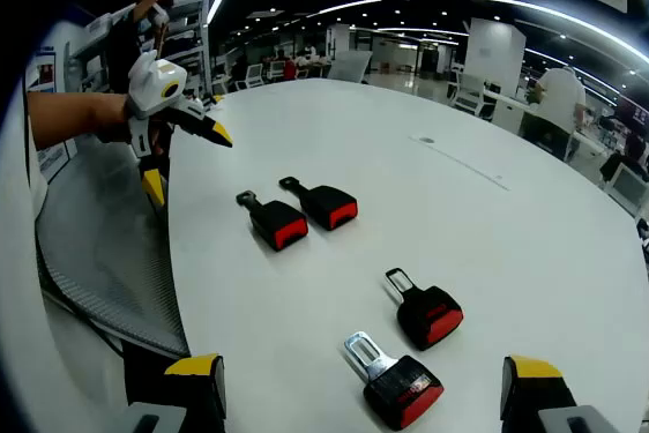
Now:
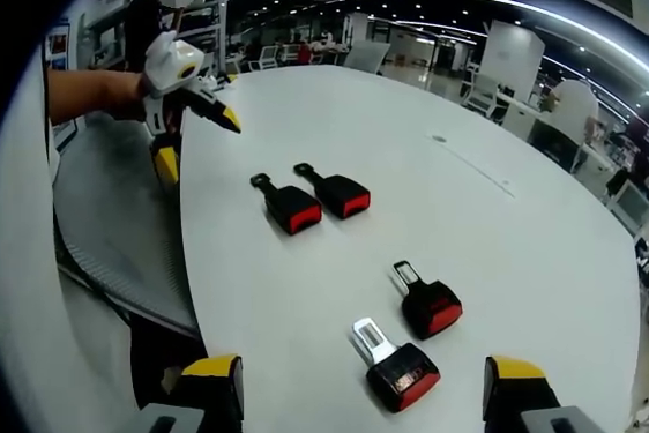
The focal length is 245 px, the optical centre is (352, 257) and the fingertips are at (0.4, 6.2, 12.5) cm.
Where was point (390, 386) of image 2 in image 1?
[390, 403]
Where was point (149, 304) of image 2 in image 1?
[137, 329]
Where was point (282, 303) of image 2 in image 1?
[270, 321]
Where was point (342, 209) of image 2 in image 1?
[328, 220]
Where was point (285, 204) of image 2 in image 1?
[270, 220]
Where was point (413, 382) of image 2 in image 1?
[414, 398]
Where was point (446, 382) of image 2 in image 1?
[450, 394]
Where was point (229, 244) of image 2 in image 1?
[216, 264]
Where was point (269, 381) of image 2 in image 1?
[261, 400]
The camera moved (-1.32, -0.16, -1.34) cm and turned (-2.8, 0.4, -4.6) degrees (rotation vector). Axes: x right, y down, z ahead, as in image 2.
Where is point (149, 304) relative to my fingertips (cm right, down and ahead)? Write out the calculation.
Same point in image 1: (137, 329)
Lens distortion: too large to triangulate
Estimated depth ≈ 18.8 cm
Right of the camera ≈ -21.3 cm
Down from the camera ≈ 4.9 cm
Offset = (right, down, depth) − fingertips = (-21.3, 4.9, 18.8) − (0.4, 6.2, 12.5) = (-21.7, -1.3, 6.3) cm
Between the fingers? no
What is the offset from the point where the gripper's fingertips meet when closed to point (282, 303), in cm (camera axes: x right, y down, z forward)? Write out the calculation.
Same point in image 1: (270, 321)
Lens distortion: too large to triangulate
Estimated depth ≈ 23.8 cm
Right of the camera ≈ -7.1 cm
Down from the camera ≈ 4.6 cm
Offset = (right, down, depth) − fingertips = (-7.1, 4.6, 23.8) − (0.4, 6.2, 12.5) = (-7.5, -1.6, 11.3) cm
Between the fingers? no
